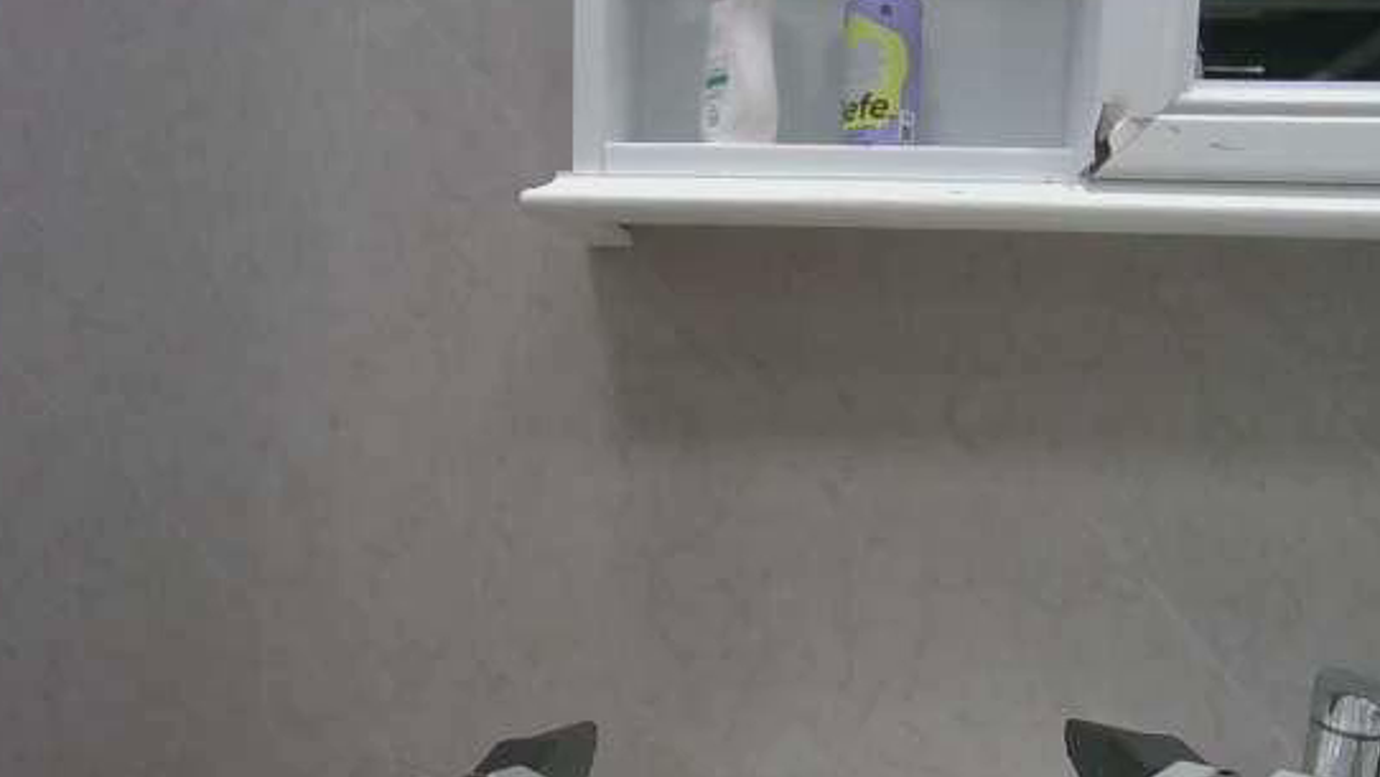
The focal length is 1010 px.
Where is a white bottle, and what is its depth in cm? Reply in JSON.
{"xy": [739, 11], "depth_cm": 54.1}
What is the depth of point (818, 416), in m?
0.632
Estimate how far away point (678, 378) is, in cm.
63.8
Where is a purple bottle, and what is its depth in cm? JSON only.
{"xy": [877, 47], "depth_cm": 54.5}
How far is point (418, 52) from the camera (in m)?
0.628
